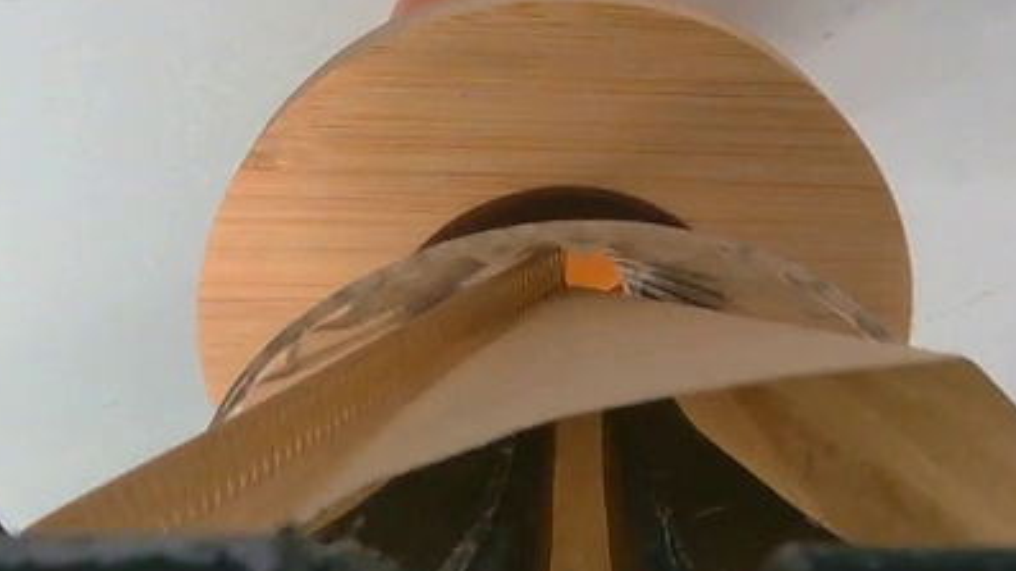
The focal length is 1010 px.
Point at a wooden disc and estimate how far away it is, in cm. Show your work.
Location: (497, 93)
Edges: (221, 205), (863, 147)
Size in pixels = sqrt((863 - 221)**2 + (205 - 147)**2) = 645 px
Actual size ~ 9.9 cm
Distance = focal length * actual size / size in pixels = 1010 * 9.9 / 645 = 15.5 cm
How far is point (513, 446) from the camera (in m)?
0.101
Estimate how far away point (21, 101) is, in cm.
28.6
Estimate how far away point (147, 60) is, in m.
0.283
